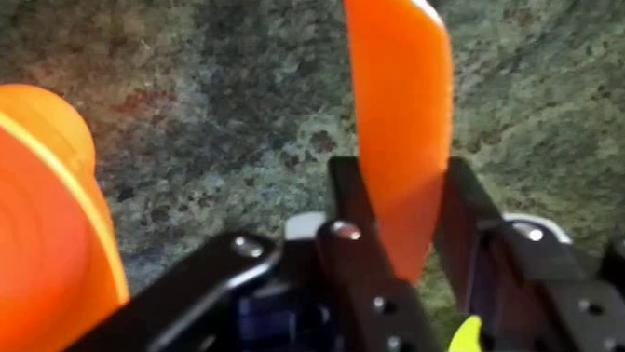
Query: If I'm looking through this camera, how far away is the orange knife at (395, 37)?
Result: around 14.8 centimetres
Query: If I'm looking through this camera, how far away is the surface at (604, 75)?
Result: around 29.0 centimetres
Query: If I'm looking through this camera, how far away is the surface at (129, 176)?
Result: around 28.0 centimetres
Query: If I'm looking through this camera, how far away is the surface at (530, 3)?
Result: around 27.7 centimetres
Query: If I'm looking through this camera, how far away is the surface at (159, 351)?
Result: around 9.5 centimetres
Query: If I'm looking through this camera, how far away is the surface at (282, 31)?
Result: around 26.8 centimetres
